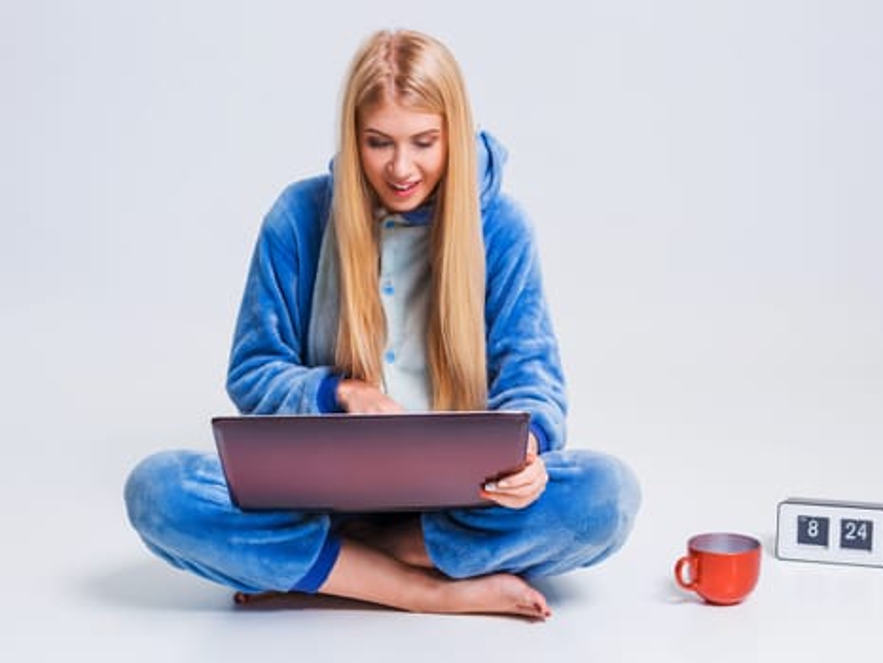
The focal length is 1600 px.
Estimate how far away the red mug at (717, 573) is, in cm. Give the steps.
Edge pixels: (673, 568), (760, 568)
True span: about 13.5 cm
Span in pixels = 760 - 673 = 87 px
Depth = focal length * true span / span in pixels = 1600 * 13.5 / 87 = 248.3 cm
